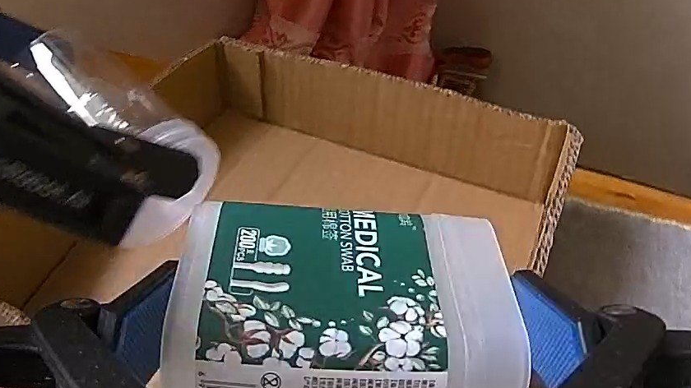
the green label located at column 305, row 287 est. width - 48 mm
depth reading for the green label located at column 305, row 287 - 122 mm
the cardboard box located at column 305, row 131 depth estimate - 430 mm
